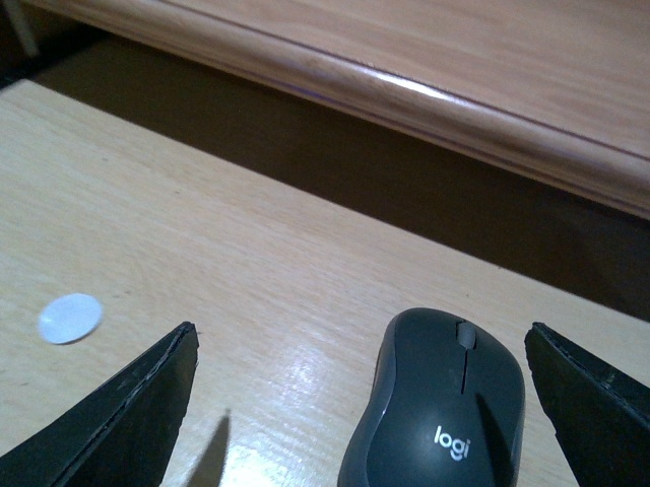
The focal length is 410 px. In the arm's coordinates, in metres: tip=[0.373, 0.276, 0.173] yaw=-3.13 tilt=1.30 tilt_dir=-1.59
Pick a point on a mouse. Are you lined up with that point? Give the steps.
Mouse: at (437, 407)
Where the gripper would land if lowered straight down: (319, 443)
Offset right in the picture ~ 0.035 m
Offset up in the picture ~ 0.002 m
Picture right, in the arm's axes = (cos(yaw), sin(yaw)) = (cos(-3.13), sin(-3.13)) = (-1.000, -0.012)
Picture up, in the arm's axes = (-sin(yaw), cos(yaw)) = (0.012, -1.000)
Move = offset right * picture right + offset up * picture up = 0.035 * (-1.000, -0.012) + 0.002 * (0.012, -1.000) = (-0.035, -0.002) m
Target = tip + move = (0.373, 0.276) + (-0.035, -0.002) = (0.338, 0.274) m
Distance to move = sqrt((-0.035)**2 + (-0.002)**2) = 0.035 m
Lined up (within 0.02 m)? 0.035 >= 0.02, so no
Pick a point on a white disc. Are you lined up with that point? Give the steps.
White disc: at (70, 318)
Where the gripper would land if lowered straight down: (319, 443)
Offset right in the picture ~ -0.110 m
Offset up in the picture ~ 0.044 m
Picture right, in the arm's axes = (cos(yaw), sin(yaw)) = (cos(-3.13), sin(-3.13)) = (-1.000, -0.012)
Picture up, in the arm's axes = (-sin(yaw), cos(yaw)) = (0.012, -1.000)
Move = offset right * picture right + offset up * picture up = -0.110 * (-1.000, -0.012) + 0.044 * (0.012, -1.000) = (0.111, -0.043) m
Target = tip + move = (0.373, 0.276) + (0.111, -0.043) = (0.484, 0.233) m
Distance to move = sqrt(0.111**2 + (-0.043)**2) = 0.119 m
Lined up (within 0.02 m)? 0.119 >= 0.02, so no
